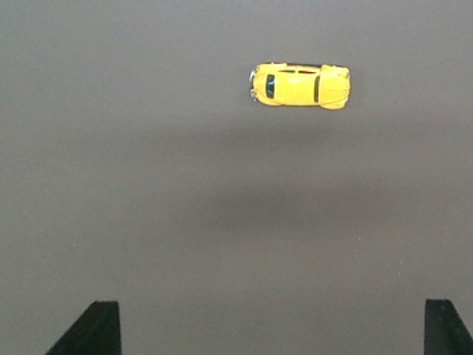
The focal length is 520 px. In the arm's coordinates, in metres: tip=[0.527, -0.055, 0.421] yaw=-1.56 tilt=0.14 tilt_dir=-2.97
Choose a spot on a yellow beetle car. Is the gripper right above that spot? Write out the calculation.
Yellow beetle car: at (277, 83)
Spot straight below the gripper: (287, 85)
Offset right in the picture: about -0.011 m
Offset up in the picture: about 0.003 m
Picture right, in the arm's axes = (cos(yaw), sin(yaw)) = (cos(-1.56), sin(-1.56)) = (0.011, -1.000)
Picture up, in the arm's axes = (-sin(yaw), cos(yaw)) = (1.000, 0.011)
Move = offset right * picture right + offset up * picture up = -0.011 * (0.011, -1.000) + 0.003 * (1.000, 0.011) = (0.003, 0.011) m
New position = tip + move = (0.527, -0.055) + (0.003, 0.011) = (0.530, -0.044) m
Length of the move = sqrt(0.003^2 + 0.011^2) = 0.011 m
Lined up (within 0.02 m)? 0.011 < 0.02, so yes
